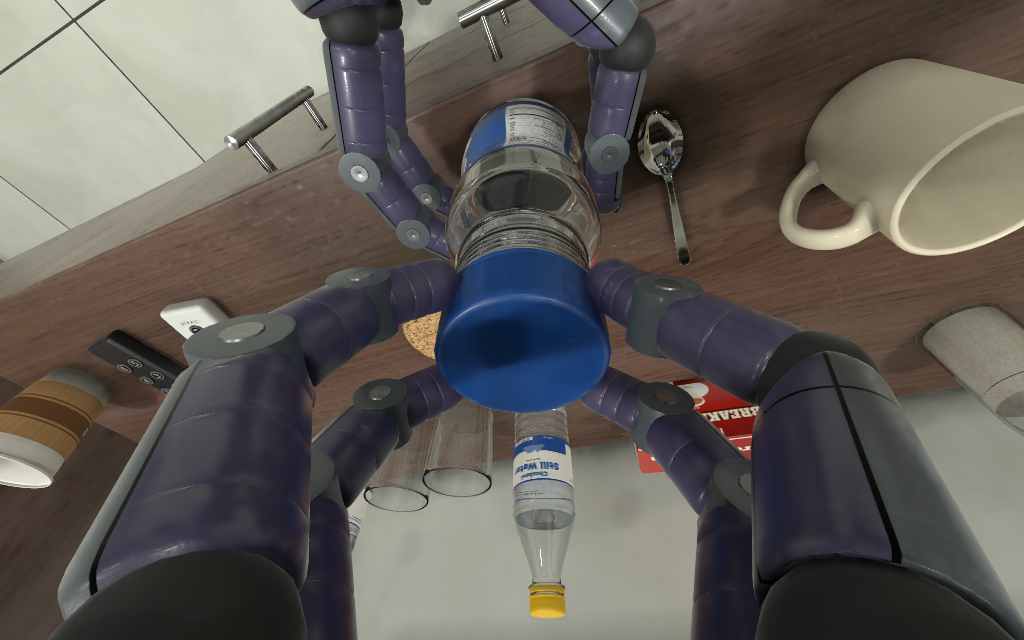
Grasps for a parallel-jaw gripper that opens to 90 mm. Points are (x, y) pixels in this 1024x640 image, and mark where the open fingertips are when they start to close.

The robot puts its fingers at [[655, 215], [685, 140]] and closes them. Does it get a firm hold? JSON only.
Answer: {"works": false, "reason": "slips"}

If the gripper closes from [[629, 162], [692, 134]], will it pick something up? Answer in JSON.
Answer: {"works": true}

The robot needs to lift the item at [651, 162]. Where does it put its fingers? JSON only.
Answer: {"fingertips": [[648, 195], [687, 176]]}

